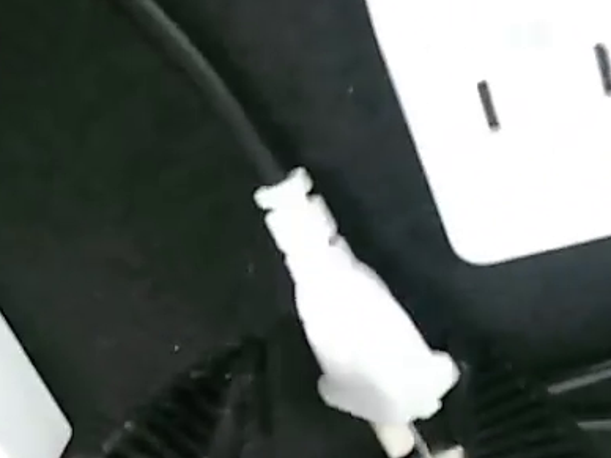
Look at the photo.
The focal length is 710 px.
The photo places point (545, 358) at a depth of 12.4 centimetres.
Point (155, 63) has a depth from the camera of 10.4 centimetres.
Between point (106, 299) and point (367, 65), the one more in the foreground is point (367, 65).
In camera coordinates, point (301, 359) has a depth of 13.0 centimetres.
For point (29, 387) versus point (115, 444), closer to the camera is point (115, 444).
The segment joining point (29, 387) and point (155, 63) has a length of 7.1 centimetres.
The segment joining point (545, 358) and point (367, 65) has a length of 6.1 centimetres.
